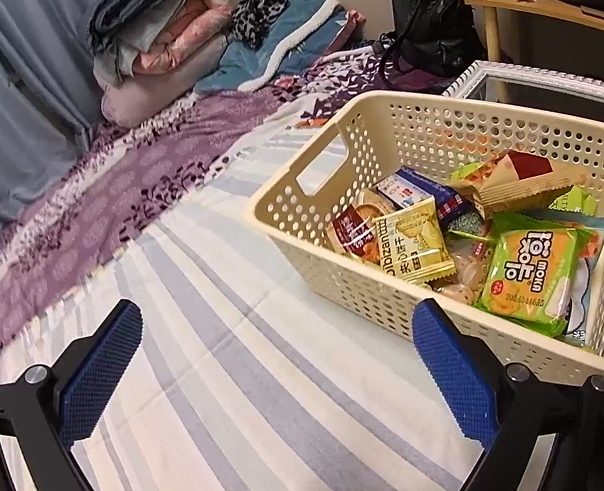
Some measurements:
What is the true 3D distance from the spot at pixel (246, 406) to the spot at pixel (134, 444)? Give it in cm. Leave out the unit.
12.8
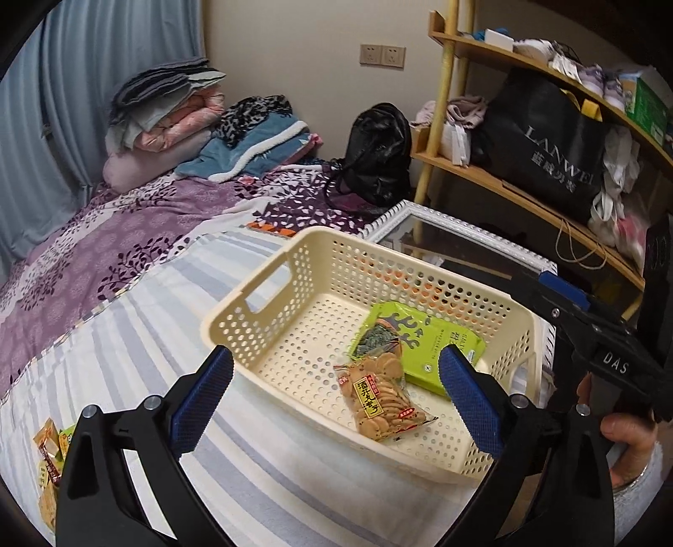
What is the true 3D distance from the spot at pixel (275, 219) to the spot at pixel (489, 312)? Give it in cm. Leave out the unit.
57.4
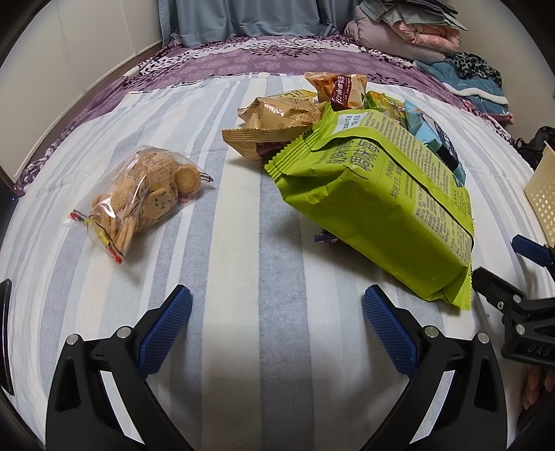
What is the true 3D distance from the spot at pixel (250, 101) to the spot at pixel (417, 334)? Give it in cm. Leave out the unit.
30.5
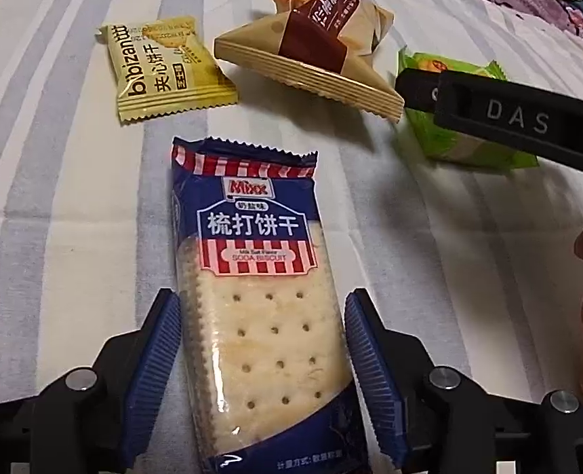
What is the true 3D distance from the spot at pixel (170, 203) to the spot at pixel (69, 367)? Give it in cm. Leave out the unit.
6.7
